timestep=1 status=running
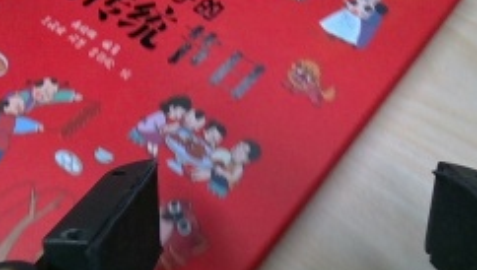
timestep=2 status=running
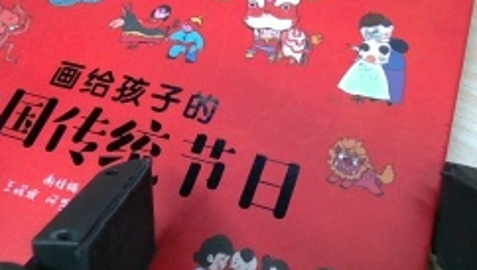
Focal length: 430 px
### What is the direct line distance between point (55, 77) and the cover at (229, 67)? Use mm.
51 mm.

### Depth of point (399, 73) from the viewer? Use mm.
111 mm.

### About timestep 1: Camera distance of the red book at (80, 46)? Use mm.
144 mm.

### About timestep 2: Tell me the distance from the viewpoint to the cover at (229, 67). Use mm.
121 mm.

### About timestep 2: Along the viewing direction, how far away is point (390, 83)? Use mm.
109 mm.

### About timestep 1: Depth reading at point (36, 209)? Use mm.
116 mm.

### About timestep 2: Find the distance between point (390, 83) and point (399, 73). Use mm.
4 mm.

